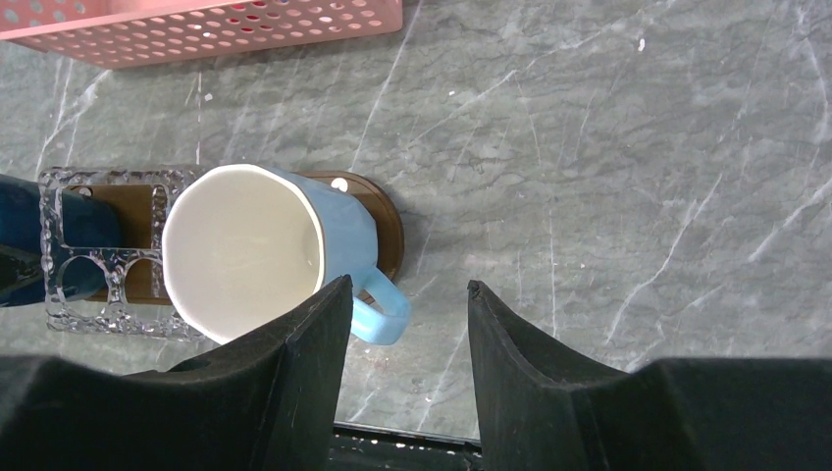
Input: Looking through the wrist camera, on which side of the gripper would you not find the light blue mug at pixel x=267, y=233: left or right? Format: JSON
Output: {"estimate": "right"}
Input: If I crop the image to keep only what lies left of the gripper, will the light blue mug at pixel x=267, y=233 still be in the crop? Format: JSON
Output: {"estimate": "yes"}
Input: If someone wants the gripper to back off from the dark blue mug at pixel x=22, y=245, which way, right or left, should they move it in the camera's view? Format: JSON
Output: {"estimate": "right"}
